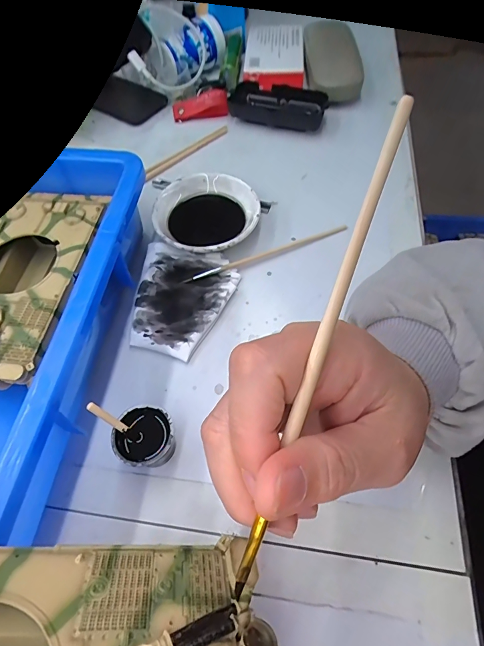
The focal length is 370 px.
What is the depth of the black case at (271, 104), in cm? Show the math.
Opposite edges: (228, 97), (324, 114)
Real size parallel to the image plane ≈ 11.1 cm
Size in pixels = √((324 − 228)² + (114 − 97)²) = 97 px
Depth = focal length × real size ÷ size in pixels = 370 × 11.1 ÷ 97 = 42.3 cm
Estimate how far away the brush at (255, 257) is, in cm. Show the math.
Opposite edges: (185, 282), (347, 227)
Real size parallel to the image plane ≈ 15.2 cm
Size in pixels = √((347 − 185)² + (282 − 227)²) = 171 px
Depth = focal length × real size ÷ size in pixels = 370 × 15.2 ÷ 171 = 32.9 cm
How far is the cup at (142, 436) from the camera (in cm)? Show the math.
Opposite edges: (110, 436), (174, 437)
Real size parallel to the image plane ≈ 4.2 cm
Size in pixels = √((174 − 110)² + (437 − 436)²) = 64 px
Depth = focal length × real size ÷ size in pixels = 370 × 4.2 ÷ 64 = 24.3 cm
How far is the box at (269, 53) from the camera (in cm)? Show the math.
Opposite edges: (269, 25), (269, 90)
Real size parallel to the image plane ≈ 8.1 cm
Size in pixels = 90 − 25 = 65 px
Depth = focal length × real size ÷ size in pixels = 370 × 8.1 ÷ 65 = 46.1 cm
